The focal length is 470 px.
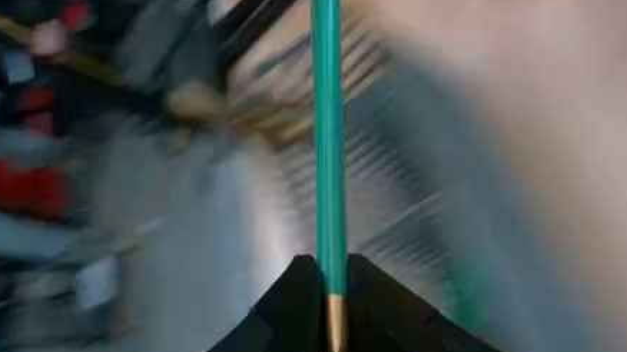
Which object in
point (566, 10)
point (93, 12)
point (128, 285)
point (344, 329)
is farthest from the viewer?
point (128, 285)

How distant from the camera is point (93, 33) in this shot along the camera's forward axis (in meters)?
2.332

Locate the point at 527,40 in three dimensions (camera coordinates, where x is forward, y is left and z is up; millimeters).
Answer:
(372, -164, 104)

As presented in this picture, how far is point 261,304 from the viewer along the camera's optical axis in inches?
3.10

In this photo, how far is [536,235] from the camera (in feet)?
1.082

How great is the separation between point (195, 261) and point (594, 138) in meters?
2.424

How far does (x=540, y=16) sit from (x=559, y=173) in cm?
12.6

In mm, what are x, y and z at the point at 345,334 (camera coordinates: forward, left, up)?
(92, -6, -32)

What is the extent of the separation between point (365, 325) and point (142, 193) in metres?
3.479

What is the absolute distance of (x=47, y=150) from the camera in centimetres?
450.6

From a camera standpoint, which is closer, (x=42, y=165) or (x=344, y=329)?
(x=344, y=329)

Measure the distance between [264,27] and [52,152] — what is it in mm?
4603

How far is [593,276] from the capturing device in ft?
0.985

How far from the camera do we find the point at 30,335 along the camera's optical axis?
3448mm

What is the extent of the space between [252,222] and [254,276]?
7.2 centimetres

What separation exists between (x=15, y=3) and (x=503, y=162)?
4.147 m

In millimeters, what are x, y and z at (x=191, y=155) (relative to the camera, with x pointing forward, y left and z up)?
(2876, 770, 127)

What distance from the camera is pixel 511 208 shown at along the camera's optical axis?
0.328 metres

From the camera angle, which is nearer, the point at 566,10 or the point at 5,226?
the point at 566,10

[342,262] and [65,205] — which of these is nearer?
[342,262]

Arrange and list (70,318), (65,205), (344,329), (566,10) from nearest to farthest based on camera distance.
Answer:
(344,329) < (566,10) < (70,318) < (65,205)

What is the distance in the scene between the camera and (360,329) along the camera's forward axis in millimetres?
82

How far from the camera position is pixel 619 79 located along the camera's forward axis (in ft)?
1.043
